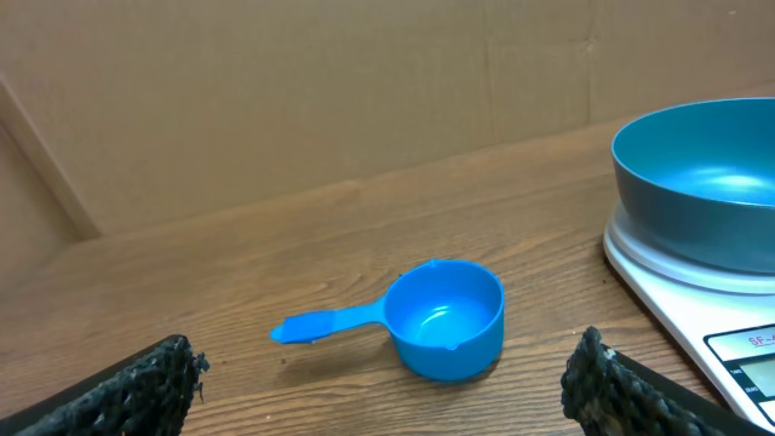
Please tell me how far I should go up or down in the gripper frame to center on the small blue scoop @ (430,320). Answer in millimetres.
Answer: Down by 142 mm
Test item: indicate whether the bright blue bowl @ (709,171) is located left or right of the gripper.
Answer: Right
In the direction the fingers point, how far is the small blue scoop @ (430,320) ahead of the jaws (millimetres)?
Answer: 180 mm
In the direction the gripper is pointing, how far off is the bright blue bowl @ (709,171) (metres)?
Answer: 0.246 m
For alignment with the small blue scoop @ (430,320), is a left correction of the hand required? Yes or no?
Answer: No
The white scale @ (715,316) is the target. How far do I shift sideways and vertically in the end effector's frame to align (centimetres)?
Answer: Right by 20.7 cm; down by 9.2 cm
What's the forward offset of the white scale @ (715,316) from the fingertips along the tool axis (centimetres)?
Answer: 12.4 cm
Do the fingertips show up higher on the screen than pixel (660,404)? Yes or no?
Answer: Yes
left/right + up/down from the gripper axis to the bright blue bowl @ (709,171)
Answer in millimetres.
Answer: Right by 273 mm; down by 37 mm
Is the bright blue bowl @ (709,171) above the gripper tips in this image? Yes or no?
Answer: Yes
